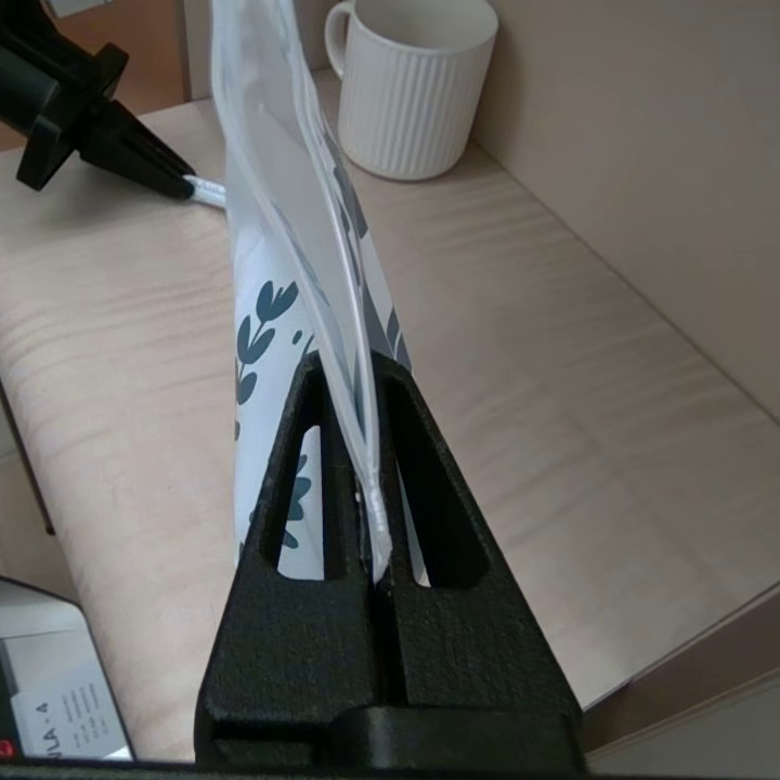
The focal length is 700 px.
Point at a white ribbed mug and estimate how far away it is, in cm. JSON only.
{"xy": [410, 61], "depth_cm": 41.1}
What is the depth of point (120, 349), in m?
0.387
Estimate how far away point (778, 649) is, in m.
0.220
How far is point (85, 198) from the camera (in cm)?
45.8
